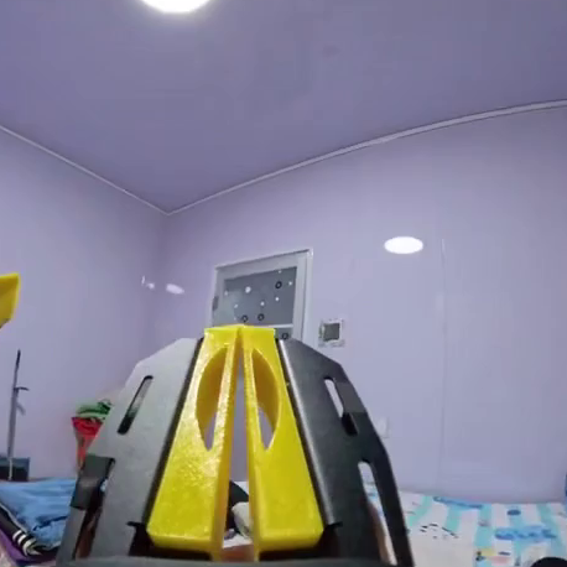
Q: Is the spot at <243, 181> at a shallower depth than the spot at <238, 139>? Answer yes or no.
A: no
Q: Distance of the spot at <238, 139> relative to the spot at <394, 112>? Round it.
A: 1.2 m
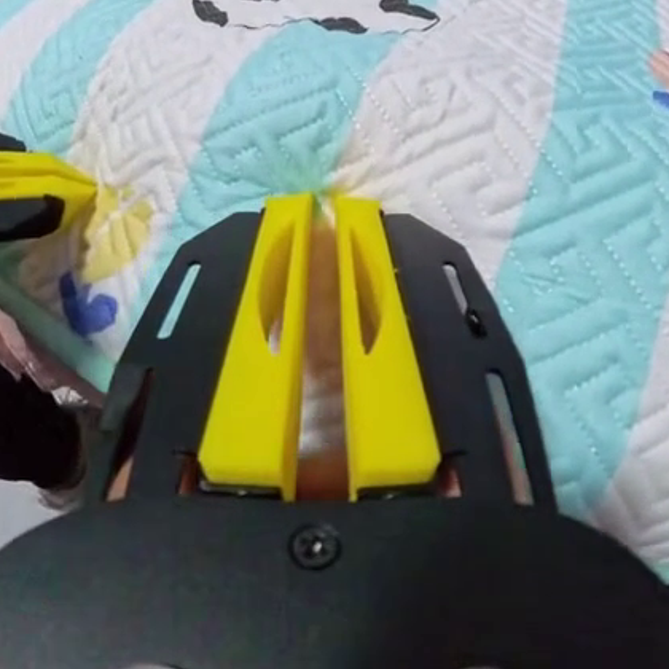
Q: Is the spot at <628, 397> at a shallower depth than the spot at <370, 453>? Answer yes or no.
A: no
Q: Distance of the spot at <58, 303> relative to the spot at <628, 397>? Round it.
A: 0.2 m
